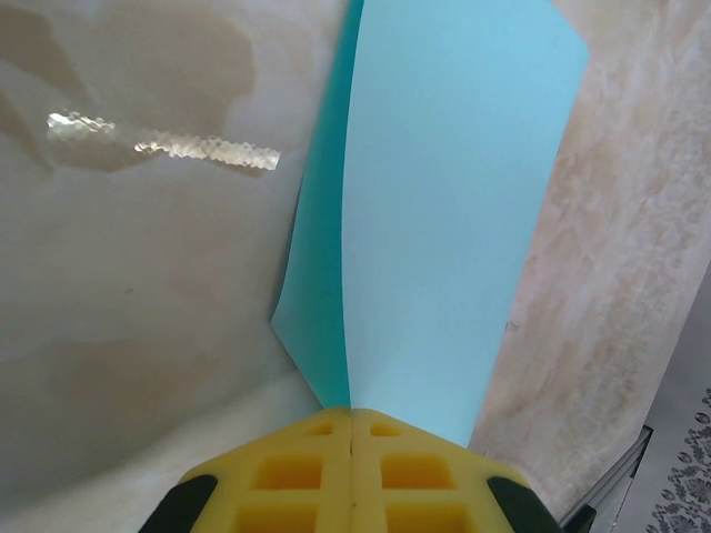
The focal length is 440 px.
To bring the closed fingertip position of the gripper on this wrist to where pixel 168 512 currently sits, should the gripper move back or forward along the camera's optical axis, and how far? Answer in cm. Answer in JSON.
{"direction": "back", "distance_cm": 3.9}

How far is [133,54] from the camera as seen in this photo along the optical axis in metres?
0.065

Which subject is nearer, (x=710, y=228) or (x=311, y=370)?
(x=311, y=370)

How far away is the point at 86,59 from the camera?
62 millimetres

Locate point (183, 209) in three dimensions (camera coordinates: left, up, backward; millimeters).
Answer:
(29, 11, -78)

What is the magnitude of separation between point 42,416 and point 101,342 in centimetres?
1.5

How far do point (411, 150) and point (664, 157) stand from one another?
223mm

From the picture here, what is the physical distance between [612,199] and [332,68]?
7.37 inches

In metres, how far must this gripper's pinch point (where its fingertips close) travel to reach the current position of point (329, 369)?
0.023

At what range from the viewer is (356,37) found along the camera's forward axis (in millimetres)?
90

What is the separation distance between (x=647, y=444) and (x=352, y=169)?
722 mm

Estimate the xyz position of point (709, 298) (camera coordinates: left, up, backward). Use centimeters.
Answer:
(-44.3, -3.4, -53.0)

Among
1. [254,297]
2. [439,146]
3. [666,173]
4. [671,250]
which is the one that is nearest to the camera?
[254,297]

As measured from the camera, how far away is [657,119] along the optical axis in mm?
224

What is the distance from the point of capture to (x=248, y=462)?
6.7cm

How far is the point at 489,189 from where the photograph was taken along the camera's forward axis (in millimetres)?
139

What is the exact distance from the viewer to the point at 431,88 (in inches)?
4.28

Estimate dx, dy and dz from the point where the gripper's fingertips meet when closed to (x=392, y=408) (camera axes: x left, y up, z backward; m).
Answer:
(-0.014, -0.011, -0.048)

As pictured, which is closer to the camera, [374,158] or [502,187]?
[374,158]

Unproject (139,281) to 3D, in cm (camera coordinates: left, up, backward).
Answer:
(3.7, -0.2, -7.7)

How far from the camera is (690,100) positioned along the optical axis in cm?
25.1

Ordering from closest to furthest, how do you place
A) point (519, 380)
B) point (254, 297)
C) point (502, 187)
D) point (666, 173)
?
point (254, 297), point (502, 187), point (519, 380), point (666, 173)

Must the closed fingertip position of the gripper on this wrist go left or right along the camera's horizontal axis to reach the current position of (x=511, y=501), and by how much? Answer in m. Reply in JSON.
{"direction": "right", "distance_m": 0.021}

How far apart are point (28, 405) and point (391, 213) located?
0.280ft

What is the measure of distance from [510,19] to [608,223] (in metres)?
0.145

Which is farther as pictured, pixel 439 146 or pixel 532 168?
pixel 532 168

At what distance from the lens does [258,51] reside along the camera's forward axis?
0.254ft
